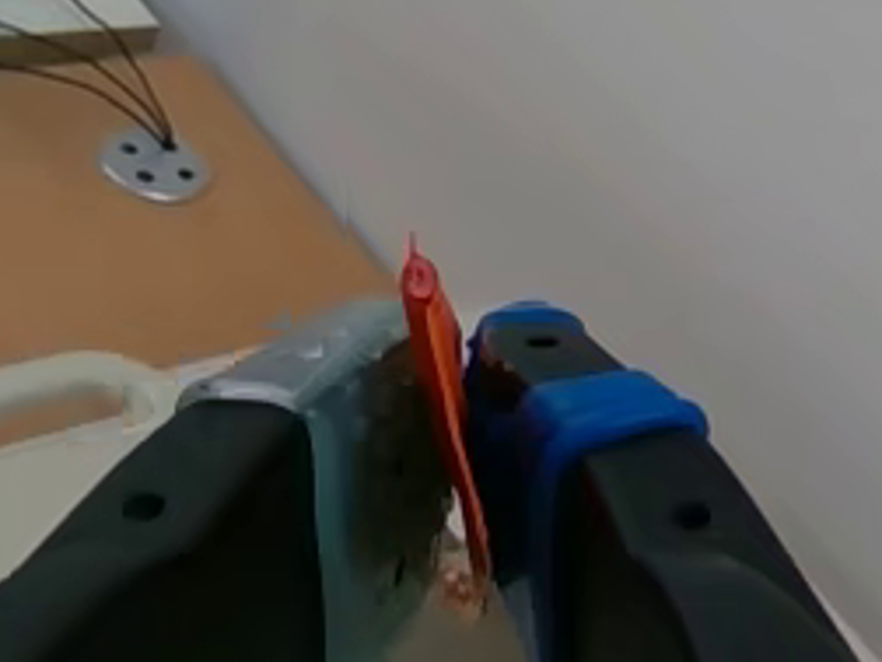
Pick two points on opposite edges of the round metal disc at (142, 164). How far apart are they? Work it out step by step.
Actual span: about 7.4 cm
Edges: (102, 149), (203, 188)
Span in pixels = sqrt((203 - 102)^2 + (188 - 149)^2) = 108 px
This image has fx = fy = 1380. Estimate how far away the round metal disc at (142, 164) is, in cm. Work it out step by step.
Depth = focal length * actual span / span in pixels = 1380 * 7.4 / 108 = 94.6 cm
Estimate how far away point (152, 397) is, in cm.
51.7
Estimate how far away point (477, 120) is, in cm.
86.4
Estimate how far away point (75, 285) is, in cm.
85.2
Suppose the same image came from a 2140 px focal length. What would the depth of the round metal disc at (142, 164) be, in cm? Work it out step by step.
Depth = focal length * actual span / span in pixels = 2140 * 7.4 / 108 = 146.6 cm
